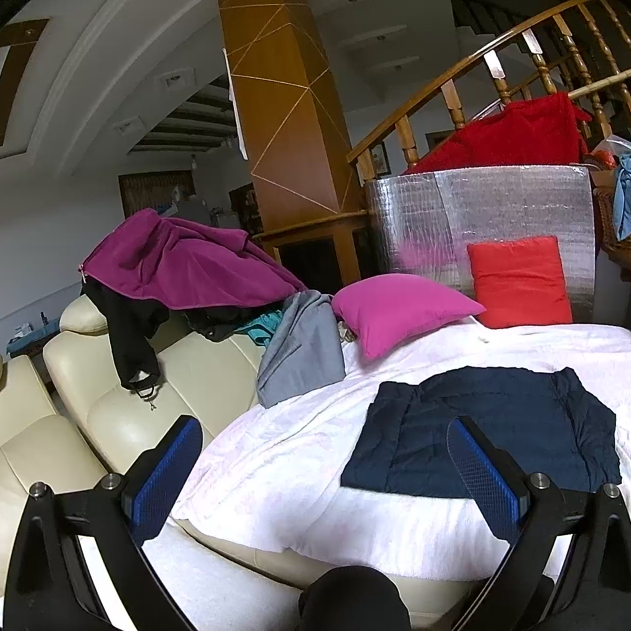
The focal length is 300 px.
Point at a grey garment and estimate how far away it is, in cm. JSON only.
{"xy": [299, 350], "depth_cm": 86.5}
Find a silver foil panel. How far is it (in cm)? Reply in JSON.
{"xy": [493, 219], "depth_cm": 98.1}
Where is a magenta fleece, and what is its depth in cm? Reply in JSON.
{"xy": [176, 262], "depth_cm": 70.2}
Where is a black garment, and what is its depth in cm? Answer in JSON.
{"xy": [133, 329], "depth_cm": 59.5}
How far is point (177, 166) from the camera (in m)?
3.79
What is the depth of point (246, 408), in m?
0.76
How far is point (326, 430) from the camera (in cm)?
62.6
